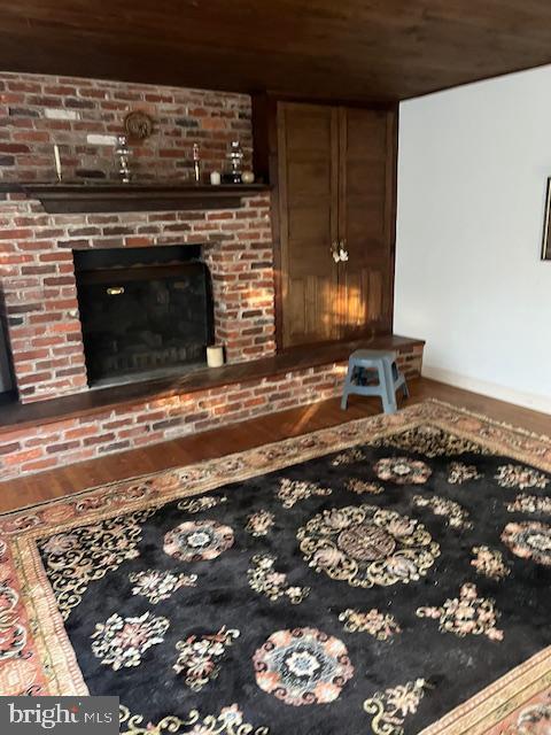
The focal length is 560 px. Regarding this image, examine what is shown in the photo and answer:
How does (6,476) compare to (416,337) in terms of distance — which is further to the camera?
(416,337)

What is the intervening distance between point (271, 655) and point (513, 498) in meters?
1.54

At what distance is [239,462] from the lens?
10.7ft

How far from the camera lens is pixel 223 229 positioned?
4.03 metres

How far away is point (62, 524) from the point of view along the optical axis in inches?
105

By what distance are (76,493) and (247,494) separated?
92cm

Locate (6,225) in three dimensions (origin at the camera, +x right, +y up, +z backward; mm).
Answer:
(-1563, 823, -3234)

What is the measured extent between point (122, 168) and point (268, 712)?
3.15 meters

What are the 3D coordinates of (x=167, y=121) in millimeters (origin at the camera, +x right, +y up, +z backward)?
(-732, 1662, -3762)

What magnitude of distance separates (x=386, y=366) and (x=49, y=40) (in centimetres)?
272

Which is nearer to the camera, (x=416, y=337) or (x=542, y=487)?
(x=542, y=487)

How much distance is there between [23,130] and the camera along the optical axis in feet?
10.8

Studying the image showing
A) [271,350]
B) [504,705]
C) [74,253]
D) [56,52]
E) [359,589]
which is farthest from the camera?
[271,350]

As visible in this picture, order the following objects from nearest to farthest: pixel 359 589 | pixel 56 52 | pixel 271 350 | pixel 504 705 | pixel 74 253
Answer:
1. pixel 504 705
2. pixel 359 589
3. pixel 56 52
4. pixel 74 253
5. pixel 271 350

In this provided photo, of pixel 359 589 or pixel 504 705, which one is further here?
pixel 359 589

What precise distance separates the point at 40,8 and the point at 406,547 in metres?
2.68

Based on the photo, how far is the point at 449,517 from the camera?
2.63m

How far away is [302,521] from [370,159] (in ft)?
10.4

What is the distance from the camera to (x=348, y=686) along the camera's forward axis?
67.9 inches

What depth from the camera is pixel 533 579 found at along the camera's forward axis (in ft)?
7.16

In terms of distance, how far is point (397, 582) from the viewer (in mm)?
2182

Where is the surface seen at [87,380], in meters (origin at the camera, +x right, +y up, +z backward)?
(-1.26, -0.09, -3.75)

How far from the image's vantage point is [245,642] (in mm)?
1905
